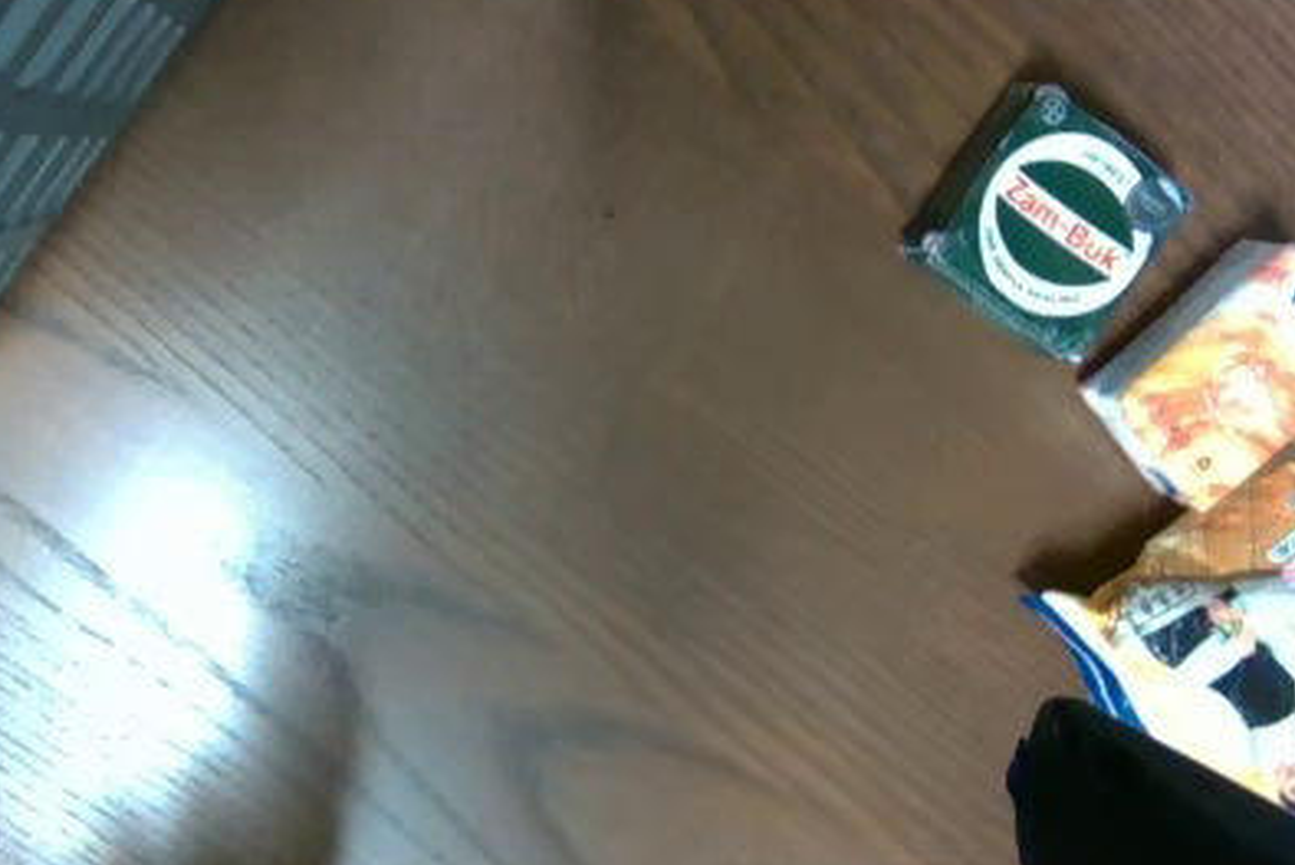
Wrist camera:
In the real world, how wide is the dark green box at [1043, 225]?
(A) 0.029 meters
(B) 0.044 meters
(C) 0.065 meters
C
